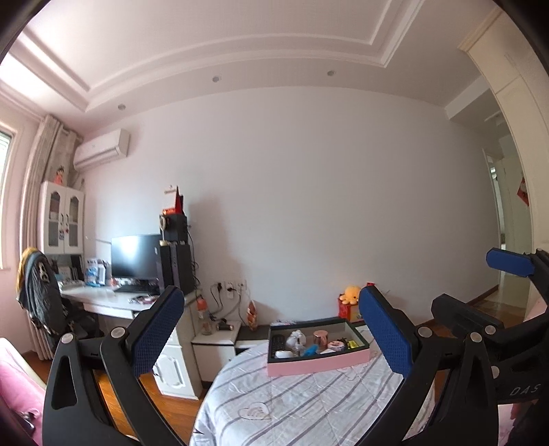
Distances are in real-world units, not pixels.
[request] Determine the distance from pixel (151, 344) to pixel (391, 162). A rough figure will do.
[reply] around 2.2 metres
[request] In terms of distance from the camera, does pixel (391, 162) exceed pixel (151, 344)? Return a boolean.
[reply] true
[request] closer one? pixel (425, 109) / pixel (291, 61)
[reply] pixel (291, 61)
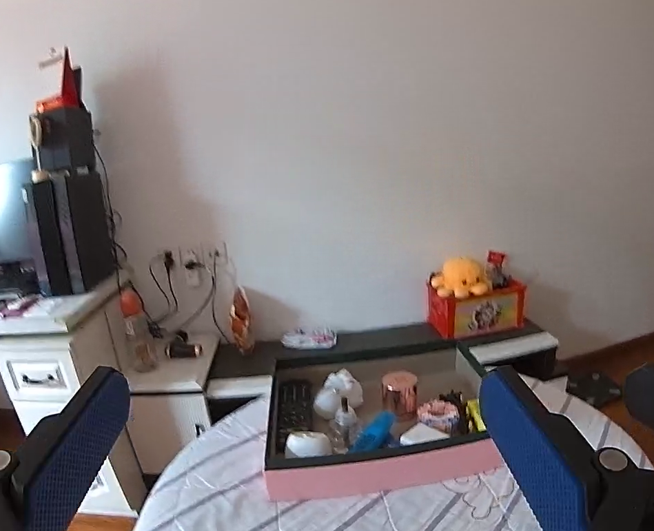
[request] Determine the distance from pixel (474, 441) to pixel (476, 352). A rough figure will do.
[reply] around 1.0 metres
[request] In terms of distance from the camera, does pixel (116, 235) exceed pixel (237, 514)? Return a boolean.
[reply] true
[request] closer one? pixel (474, 441) / pixel (635, 366)
[reply] pixel (474, 441)
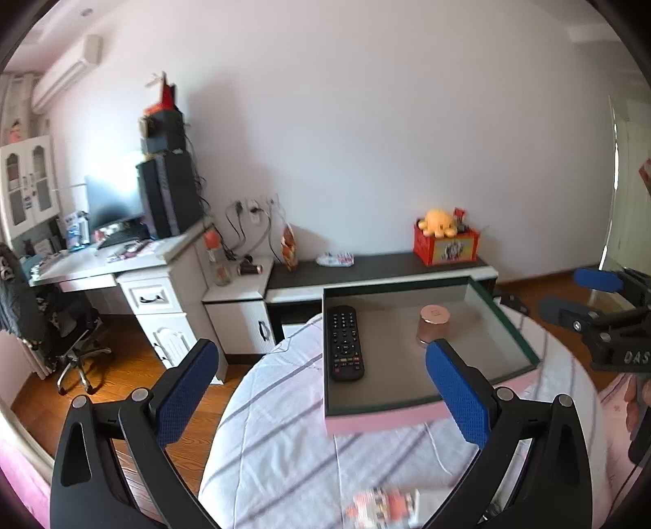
[request] Determine the distance from pixel (302, 222) to pixel (162, 315). A rough figure will do.
[reply] around 0.8 metres
[request] In terms of distance from the camera, does pixel (222, 400) exceed pixel (273, 459)? Return a boolean.
[reply] true
[request] closer one? pixel (441, 234) / pixel (162, 315)
[reply] pixel (162, 315)
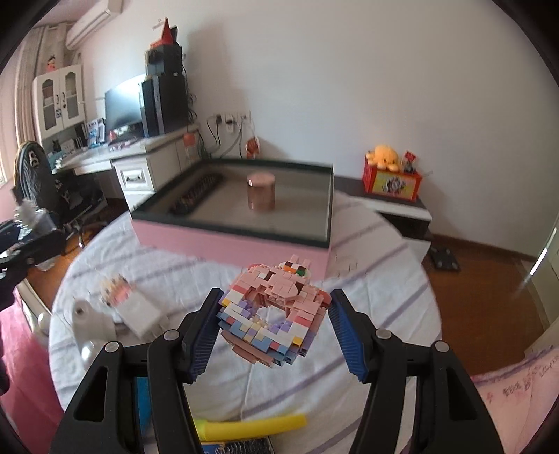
[request] Determine the distance from pixel (313, 255) to pixel (139, 95). A rough figure will do.
[reply] around 1.3 metres
[request] In terms of distance from the camera, does pixel (139, 95) exceed pixel (245, 70)? Return a boolean.
[reply] false
[request] closer one? pixel (200, 320) / pixel (289, 184)
[reply] pixel (200, 320)
